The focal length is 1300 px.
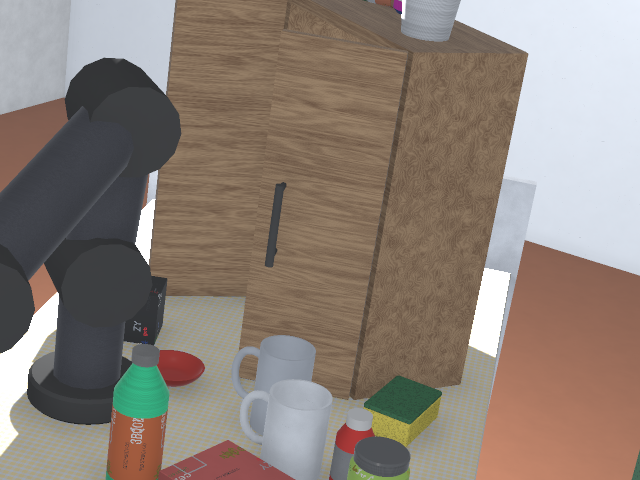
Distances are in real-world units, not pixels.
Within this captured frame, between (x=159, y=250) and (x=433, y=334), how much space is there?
1.434 feet

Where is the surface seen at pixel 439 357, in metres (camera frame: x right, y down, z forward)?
(0.164, 0.162, 1.781)

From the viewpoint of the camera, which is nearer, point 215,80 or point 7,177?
point 215,80

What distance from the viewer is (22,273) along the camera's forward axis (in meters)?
1.280

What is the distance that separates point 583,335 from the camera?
374.3 cm

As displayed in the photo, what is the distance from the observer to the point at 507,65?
1.637m

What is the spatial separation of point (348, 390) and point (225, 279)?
0.334m

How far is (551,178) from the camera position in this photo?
430.6cm

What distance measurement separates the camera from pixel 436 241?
1695mm

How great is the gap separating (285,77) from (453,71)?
208 mm

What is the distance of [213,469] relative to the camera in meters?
1.483

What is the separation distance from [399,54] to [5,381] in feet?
2.119

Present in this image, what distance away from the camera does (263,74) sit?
185.3 centimetres

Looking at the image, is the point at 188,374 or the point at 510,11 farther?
the point at 510,11

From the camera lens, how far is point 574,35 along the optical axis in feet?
13.585

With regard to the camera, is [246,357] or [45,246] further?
[246,357]

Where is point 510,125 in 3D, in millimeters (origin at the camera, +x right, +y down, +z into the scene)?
(247, -148, 1679)
